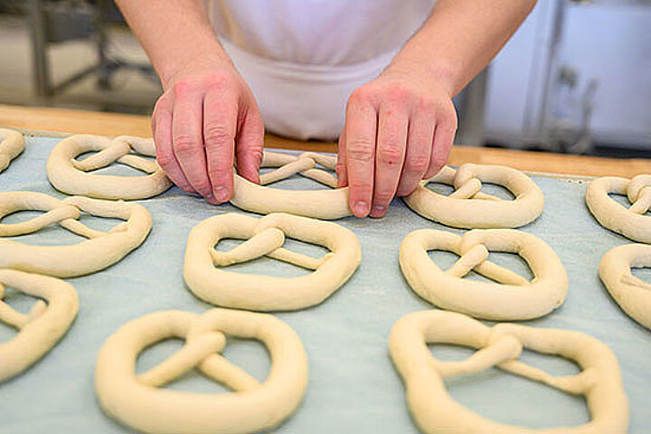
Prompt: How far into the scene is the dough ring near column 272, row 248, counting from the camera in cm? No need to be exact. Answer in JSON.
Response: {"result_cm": 70}

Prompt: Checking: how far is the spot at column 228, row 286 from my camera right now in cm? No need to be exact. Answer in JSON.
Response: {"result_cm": 64}

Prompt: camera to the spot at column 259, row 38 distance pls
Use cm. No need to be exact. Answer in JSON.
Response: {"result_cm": 96}

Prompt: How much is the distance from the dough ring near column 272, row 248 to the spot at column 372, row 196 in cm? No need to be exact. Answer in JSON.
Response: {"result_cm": 10}

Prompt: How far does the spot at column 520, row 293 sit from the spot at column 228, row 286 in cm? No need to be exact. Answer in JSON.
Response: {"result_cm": 21}

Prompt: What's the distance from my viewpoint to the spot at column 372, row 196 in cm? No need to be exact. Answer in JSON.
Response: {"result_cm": 74}

